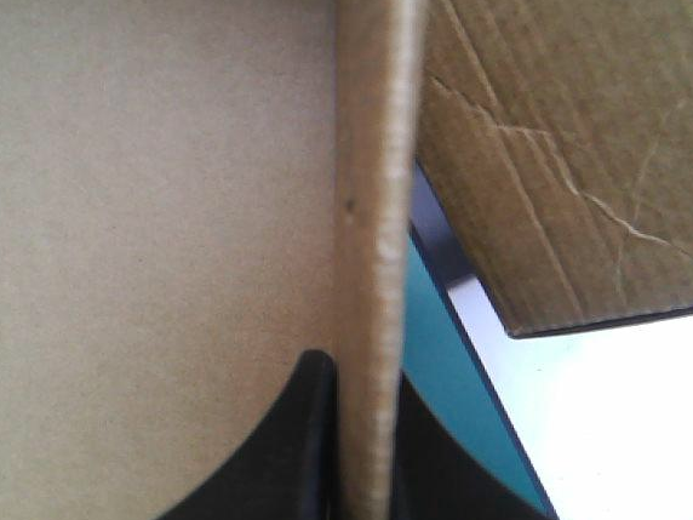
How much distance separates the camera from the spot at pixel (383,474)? approximately 7.9 cm
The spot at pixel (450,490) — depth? approximately 7.4 cm
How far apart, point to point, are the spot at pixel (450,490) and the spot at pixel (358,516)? approximately 1.8 cm
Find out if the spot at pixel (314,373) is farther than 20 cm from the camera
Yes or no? no
